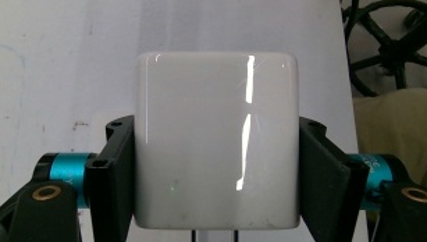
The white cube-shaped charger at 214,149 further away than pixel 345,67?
No.
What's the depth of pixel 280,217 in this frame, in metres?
Approx. 0.076 metres.
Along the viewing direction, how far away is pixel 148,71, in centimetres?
Approx. 7.7 centimetres.
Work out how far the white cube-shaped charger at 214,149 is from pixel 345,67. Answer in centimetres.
Approx. 24.3 centimetres.
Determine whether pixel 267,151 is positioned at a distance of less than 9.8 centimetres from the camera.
Yes.
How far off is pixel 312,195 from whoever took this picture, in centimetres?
Approx. 7.4 centimetres.
